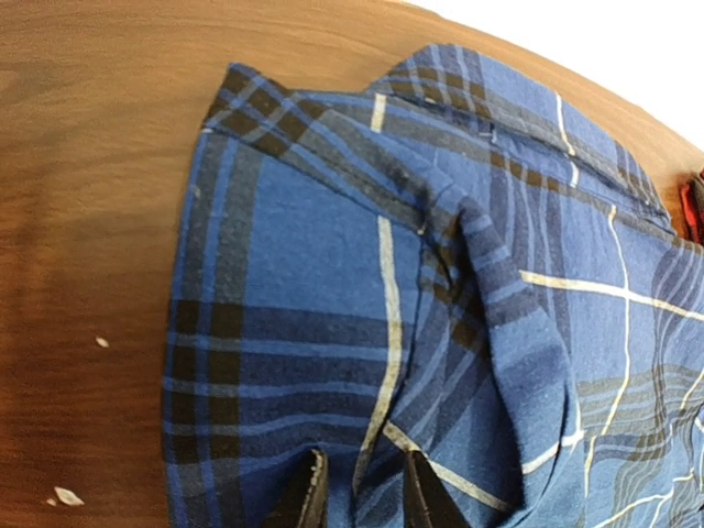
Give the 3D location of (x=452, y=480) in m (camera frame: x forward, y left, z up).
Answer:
(0.096, -0.027, -0.061)

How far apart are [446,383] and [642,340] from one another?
0.122m

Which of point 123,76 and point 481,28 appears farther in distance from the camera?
point 481,28

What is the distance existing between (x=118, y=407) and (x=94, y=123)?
82 millimetres

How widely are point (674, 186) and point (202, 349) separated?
34.9 cm

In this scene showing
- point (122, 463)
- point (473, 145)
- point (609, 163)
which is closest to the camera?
point (122, 463)

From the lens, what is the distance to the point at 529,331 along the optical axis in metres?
0.094

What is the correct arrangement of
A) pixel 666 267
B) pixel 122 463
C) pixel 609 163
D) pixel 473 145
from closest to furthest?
pixel 122 463 < pixel 473 145 < pixel 609 163 < pixel 666 267

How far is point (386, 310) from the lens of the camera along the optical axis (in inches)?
3.80

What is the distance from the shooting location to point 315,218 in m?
0.095

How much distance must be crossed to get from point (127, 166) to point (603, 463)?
0.228 meters

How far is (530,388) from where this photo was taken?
9.0 cm

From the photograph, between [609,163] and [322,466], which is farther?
[609,163]

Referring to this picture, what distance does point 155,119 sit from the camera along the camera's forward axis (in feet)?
0.303

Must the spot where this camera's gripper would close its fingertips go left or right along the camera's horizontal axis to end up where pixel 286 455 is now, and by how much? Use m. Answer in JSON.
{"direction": "left", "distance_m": 0.020}

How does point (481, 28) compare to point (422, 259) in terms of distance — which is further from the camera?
point (481, 28)

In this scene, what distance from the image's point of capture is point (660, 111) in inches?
10.21

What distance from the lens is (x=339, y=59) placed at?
119mm

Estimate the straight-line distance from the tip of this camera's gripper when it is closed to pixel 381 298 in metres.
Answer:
0.047

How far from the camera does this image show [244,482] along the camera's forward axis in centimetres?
8.3

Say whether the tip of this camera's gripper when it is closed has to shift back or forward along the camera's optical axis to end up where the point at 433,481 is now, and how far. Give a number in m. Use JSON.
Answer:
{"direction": "back", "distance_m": 0.019}

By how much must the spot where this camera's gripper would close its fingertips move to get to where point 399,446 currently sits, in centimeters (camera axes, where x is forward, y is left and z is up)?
(0.1, -0.9, 0.6)

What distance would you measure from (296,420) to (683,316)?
0.238 metres

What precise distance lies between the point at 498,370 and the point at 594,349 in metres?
0.060

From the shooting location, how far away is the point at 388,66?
0.416ft

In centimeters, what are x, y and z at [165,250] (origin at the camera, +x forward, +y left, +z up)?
(9.0, 5.2, 0.7)

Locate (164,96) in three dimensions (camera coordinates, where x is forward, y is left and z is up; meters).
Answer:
(0.094, 0.061, 0.055)
